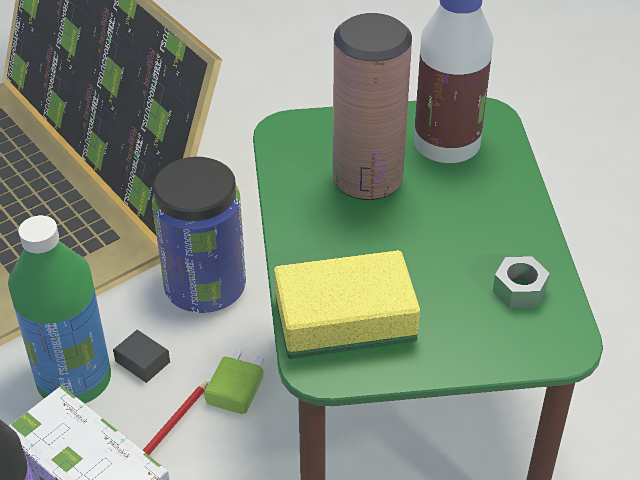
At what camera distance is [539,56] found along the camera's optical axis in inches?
55.39

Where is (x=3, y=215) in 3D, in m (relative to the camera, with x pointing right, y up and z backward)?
(-0.325, 0.025, -1.193)

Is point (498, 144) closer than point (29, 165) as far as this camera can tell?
Yes

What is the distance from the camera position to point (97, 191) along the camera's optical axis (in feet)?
4.00

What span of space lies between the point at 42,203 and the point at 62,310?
28.4cm

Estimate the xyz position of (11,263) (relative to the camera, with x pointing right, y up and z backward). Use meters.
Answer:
(-0.304, -0.023, -1.145)

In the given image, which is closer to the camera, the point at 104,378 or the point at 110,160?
the point at 104,378

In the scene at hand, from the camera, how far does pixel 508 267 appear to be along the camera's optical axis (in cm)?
79.0

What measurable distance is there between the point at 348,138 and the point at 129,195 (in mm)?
423

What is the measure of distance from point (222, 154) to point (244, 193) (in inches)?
2.71

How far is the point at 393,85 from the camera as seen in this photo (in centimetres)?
78.7

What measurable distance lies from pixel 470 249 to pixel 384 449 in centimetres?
25.5

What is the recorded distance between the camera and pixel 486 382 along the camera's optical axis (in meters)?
0.74

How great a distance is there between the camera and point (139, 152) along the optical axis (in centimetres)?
116.0

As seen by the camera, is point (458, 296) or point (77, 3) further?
point (77, 3)

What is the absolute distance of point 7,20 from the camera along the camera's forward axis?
146.3 cm

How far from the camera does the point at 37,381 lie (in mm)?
1030

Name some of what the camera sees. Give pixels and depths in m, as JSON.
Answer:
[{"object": "charger", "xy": [234, 383], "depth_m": 1.030}, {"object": "jar", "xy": [199, 234], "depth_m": 1.034}]
